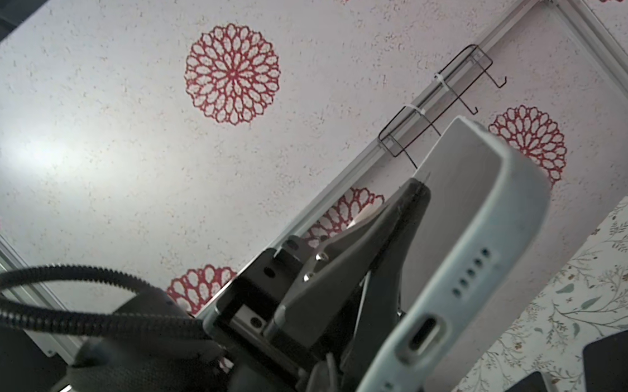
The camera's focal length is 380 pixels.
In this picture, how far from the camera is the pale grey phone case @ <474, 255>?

I'd estimate 0.067 m.

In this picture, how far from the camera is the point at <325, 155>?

I'd estimate 0.686 m.

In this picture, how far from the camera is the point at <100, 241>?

I'd estimate 0.710 m.

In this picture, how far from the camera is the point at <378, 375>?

I'd estimate 0.075 m.

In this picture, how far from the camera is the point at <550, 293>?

I'd estimate 0.572 m.

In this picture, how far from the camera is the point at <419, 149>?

I'd estimate 0.661 m.

